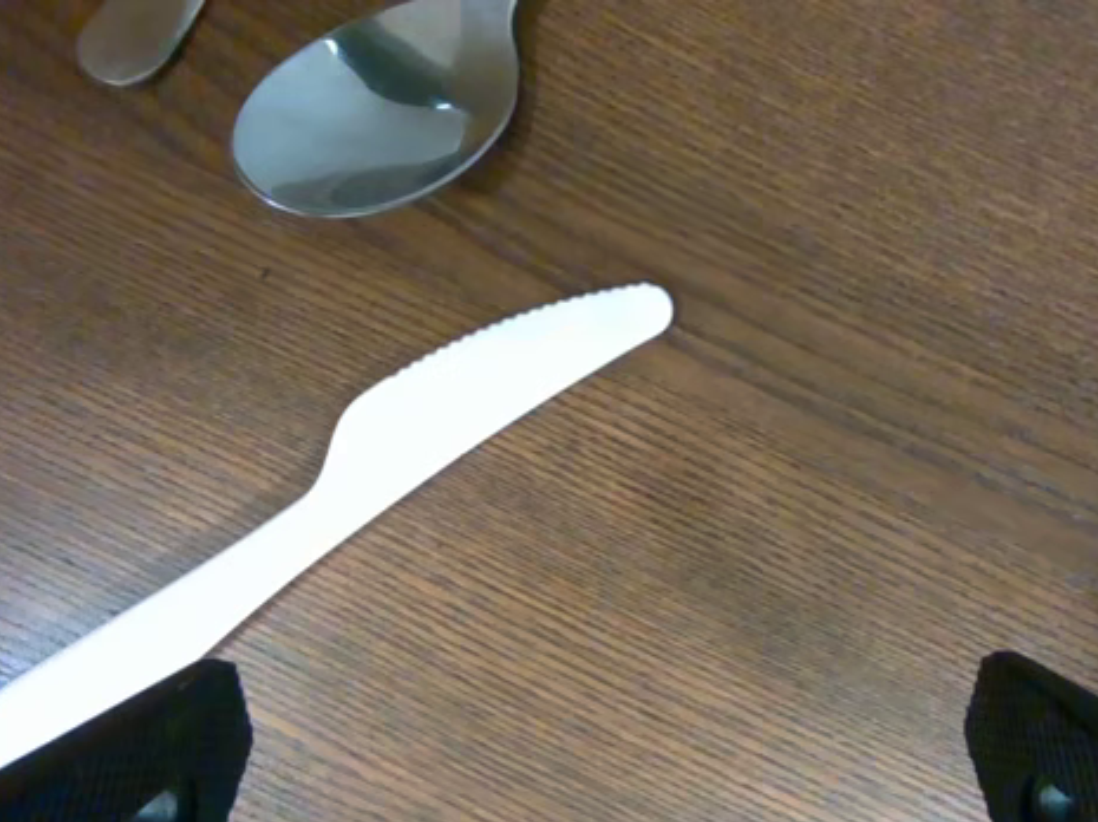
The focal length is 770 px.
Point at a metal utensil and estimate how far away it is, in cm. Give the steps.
Position in the image: (131, 36)
Edge pixels: (79, 42), (178, 42)
Size in the image = 178 - 79 = 99 px
Physical size ≈ 2.2 cm
Depth = focal length × physical size / size in the image = 770 × 2.2 / 99 = 17.1 cm
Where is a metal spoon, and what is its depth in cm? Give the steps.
Position in the image: (378, 114)
Edge pixels: (235, 159), (515, 66)
Size in the image = √((515 - 235)² + (159 - 66)²) = 295 px
Physical size ≈ 6.2 cm
Depth = focal length × physical size / size in the image = 770 × 6.2 / 295 = 16.2 cm
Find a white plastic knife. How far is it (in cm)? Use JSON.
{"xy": [456, 398], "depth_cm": 16.0}
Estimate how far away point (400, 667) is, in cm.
15.9
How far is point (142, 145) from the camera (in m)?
0.17
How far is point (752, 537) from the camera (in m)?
0.16
